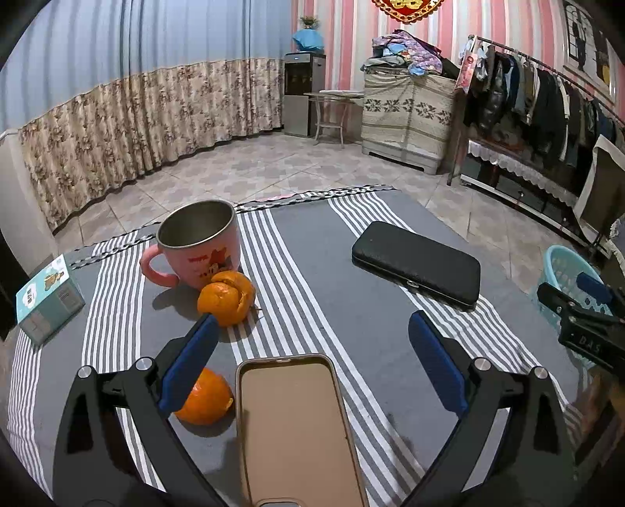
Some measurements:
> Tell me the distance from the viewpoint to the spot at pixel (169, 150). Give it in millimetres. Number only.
1846
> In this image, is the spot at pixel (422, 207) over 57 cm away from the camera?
no
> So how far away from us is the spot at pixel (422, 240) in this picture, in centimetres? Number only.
27.8
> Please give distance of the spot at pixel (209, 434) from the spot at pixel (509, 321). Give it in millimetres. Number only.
313
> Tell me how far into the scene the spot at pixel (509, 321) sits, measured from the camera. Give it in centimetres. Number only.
19.8
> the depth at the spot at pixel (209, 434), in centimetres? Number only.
12.3
